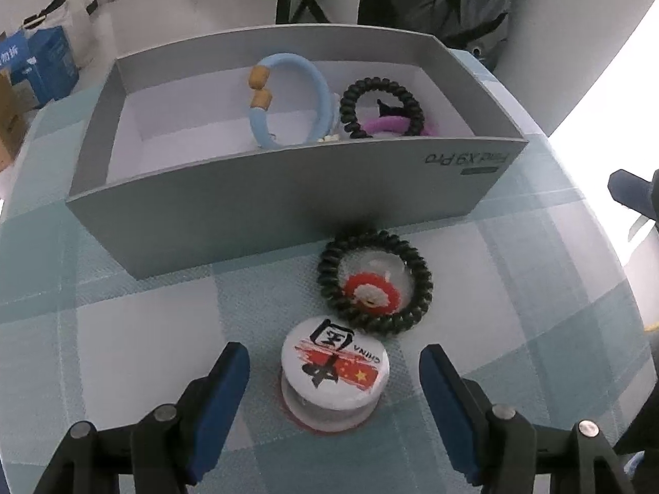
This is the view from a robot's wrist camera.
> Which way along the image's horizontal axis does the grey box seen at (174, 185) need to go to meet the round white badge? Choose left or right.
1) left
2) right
2
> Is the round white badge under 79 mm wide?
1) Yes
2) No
1
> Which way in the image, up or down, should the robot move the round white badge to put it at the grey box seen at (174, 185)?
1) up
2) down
1
